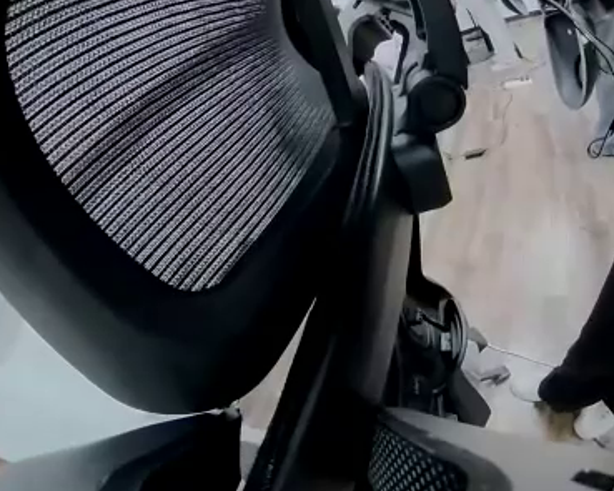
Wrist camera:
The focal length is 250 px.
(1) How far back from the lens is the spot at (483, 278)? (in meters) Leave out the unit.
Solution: 0.988
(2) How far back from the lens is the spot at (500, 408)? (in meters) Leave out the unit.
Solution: 0.651
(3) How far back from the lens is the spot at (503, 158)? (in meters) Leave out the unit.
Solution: 1.293
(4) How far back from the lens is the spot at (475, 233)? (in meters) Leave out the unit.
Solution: 1.146
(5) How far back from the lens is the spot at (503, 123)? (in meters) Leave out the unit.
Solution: 1.452
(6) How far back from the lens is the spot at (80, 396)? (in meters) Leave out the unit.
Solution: 0.880
